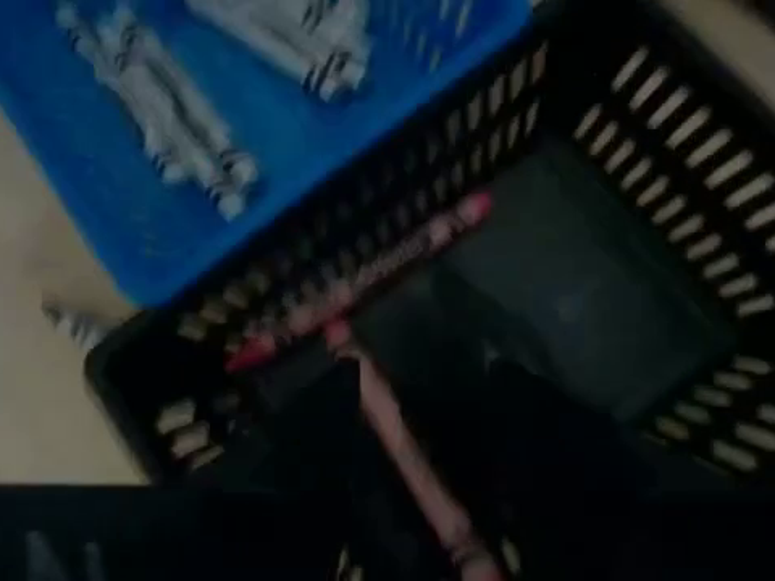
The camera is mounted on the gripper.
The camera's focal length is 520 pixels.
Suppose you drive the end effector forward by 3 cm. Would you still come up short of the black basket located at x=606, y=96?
Yes
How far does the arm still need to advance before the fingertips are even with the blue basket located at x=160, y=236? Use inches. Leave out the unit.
1.6
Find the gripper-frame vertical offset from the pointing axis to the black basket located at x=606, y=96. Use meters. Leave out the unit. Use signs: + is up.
+0.058
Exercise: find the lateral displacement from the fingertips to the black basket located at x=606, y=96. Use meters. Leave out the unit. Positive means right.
+0.050
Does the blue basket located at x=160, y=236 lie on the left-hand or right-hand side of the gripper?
left
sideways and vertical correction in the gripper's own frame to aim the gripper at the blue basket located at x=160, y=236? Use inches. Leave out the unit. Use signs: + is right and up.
(-2.8, +0.9)
